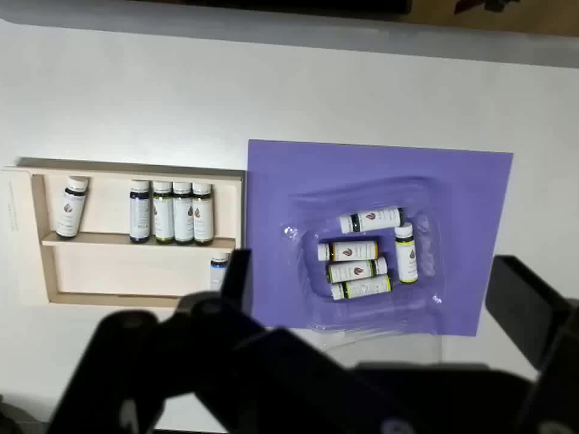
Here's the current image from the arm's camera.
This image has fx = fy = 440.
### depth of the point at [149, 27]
49.9 centimetres

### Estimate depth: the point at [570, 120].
54.1 centimetres

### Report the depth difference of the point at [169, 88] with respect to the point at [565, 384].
43.9 centimetres

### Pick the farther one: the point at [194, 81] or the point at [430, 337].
the point at [430, 337]

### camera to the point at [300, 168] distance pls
55.4 centimetres

